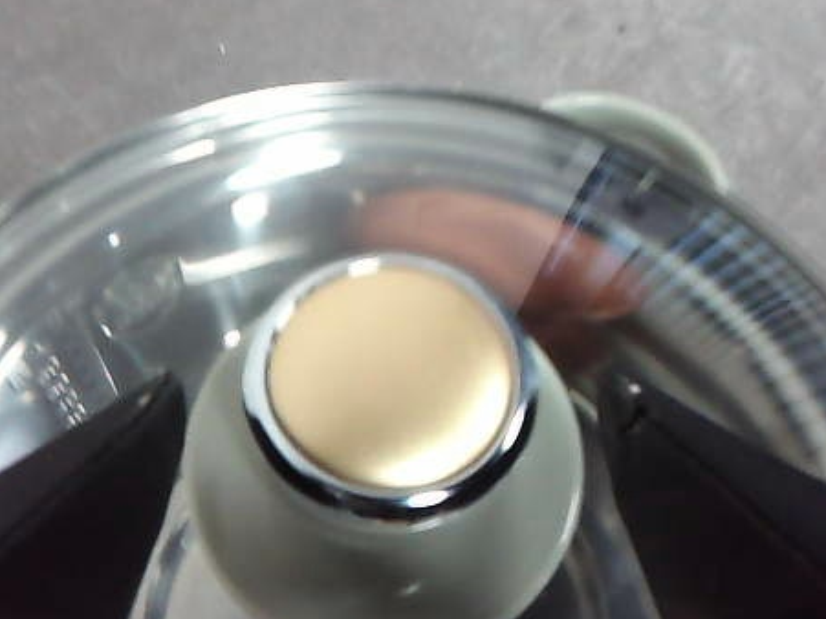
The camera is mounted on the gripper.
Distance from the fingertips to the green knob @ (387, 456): 1.0 cm.
